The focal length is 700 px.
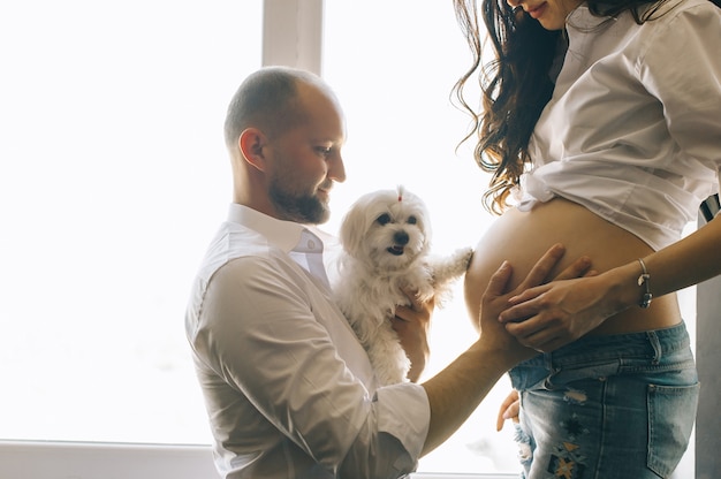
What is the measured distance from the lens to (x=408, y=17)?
2.01 metres

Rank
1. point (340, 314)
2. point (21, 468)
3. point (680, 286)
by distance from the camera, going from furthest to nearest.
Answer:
point (21, 468) → point (340, 314) → point (680, 286)

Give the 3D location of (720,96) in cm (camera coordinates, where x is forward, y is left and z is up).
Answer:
(102, -53, 21)

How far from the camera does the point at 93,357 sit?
2.06 metres

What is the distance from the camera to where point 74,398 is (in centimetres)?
207

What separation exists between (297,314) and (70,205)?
1175mm

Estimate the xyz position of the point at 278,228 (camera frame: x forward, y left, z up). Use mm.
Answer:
(1353, 159, 21)

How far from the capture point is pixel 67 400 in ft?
6.79

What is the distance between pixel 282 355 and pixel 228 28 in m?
1.22

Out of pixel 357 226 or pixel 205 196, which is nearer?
pixel 357 226

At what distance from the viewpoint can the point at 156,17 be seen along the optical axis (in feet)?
6.59

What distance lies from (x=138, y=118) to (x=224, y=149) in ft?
0.87

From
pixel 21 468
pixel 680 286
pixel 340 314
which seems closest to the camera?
pixel 680 286

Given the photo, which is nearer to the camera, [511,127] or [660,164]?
[660,164]

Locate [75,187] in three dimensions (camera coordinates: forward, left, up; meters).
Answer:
(2.03, 0.83, 0.15)

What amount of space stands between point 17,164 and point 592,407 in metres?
1.72

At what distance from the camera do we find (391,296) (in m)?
1.50

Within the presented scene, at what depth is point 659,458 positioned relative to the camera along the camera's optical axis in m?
1.12

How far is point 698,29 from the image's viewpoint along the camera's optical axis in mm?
1071

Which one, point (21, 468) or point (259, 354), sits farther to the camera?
point (21, 468)

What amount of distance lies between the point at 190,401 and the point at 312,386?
3.55 ft

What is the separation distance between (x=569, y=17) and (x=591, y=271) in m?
0.48

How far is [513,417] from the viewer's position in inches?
61.1
